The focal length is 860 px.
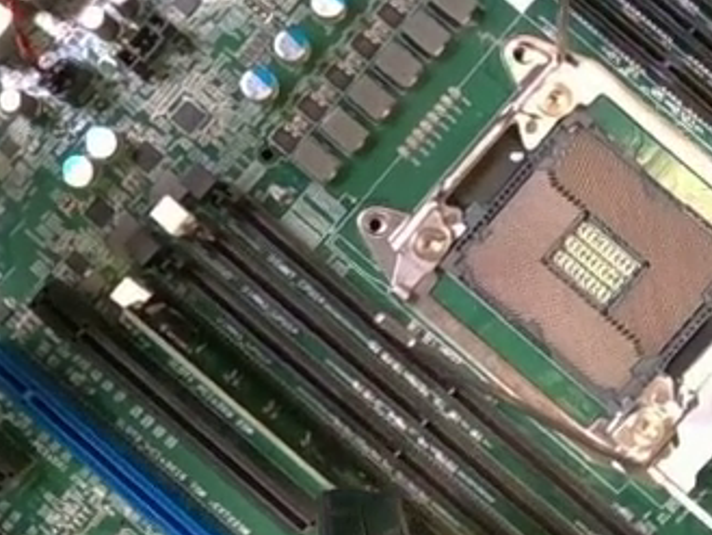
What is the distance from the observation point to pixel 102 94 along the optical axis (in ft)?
0.70

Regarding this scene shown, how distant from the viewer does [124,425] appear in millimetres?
219

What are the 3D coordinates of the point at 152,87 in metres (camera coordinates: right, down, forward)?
(-0.052, -0.046, 0.212)

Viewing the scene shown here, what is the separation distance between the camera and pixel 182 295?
0.21 m

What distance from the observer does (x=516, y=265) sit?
0.708 feet

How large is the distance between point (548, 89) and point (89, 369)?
0.14 m

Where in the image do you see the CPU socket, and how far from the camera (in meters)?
(602,245), 0.217 meters

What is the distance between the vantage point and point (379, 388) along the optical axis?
0.706 ft

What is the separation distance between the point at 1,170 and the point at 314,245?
0.275ft

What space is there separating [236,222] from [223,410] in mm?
48

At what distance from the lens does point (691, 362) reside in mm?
218

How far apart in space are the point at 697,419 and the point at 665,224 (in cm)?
4.7

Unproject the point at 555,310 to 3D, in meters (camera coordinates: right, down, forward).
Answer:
(0.049, 0.010, 0.217)

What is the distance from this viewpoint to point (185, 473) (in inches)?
8.70

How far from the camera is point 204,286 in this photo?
0.692 ft
